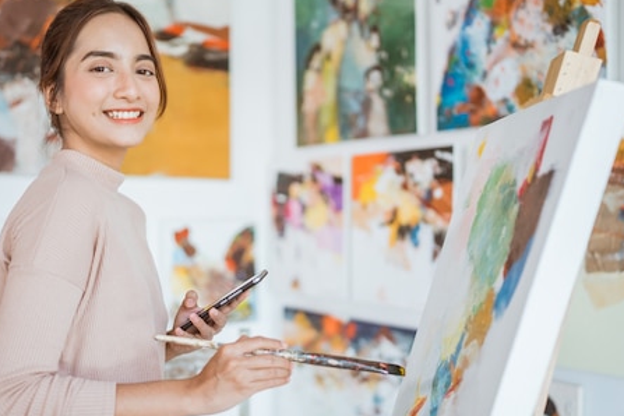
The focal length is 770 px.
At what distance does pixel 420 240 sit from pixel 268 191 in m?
0.91

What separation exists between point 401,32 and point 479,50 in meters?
0.38

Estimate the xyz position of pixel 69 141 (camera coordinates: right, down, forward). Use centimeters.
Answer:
(-42, -11, 132)

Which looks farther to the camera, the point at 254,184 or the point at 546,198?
the point at 254,184

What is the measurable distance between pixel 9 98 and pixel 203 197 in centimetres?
81

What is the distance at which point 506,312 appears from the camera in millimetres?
920

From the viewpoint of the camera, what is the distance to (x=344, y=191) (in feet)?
9.13

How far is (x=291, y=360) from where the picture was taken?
113 centimetres

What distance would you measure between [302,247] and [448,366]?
1.91 meters

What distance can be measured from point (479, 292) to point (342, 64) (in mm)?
1840

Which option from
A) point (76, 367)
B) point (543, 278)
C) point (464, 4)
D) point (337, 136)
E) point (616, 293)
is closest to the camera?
point (543, 278)

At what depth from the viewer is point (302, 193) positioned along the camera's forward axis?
300cm

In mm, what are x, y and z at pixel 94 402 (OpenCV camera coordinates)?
(-301, 269, 1049)

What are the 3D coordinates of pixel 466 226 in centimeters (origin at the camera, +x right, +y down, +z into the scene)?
(25, 3, 129)

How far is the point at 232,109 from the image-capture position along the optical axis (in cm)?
312

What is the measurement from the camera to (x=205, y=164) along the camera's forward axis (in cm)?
305

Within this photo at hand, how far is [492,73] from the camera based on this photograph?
85.0 inches

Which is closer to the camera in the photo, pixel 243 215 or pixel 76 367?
pixel 76 367

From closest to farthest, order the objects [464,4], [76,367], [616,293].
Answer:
[76,367]
[616,293]
[464,4]

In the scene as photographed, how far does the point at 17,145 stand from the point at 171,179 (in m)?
0.58

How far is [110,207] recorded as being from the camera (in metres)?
1.20

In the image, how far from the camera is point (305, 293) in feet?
9.79

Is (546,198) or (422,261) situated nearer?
(546,198)
